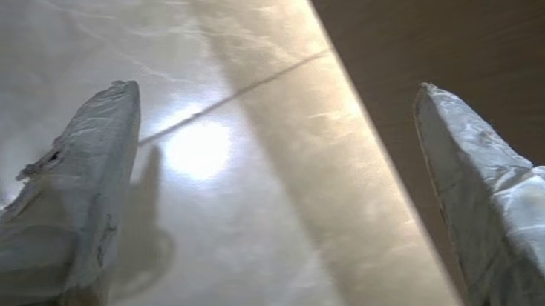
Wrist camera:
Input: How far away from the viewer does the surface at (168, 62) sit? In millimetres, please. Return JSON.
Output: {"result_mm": 572}
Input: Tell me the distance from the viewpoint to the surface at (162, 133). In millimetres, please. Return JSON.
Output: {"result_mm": 572}
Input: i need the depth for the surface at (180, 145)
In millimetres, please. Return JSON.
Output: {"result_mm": 577}
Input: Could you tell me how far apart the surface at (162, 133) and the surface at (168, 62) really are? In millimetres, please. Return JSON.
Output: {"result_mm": 87}
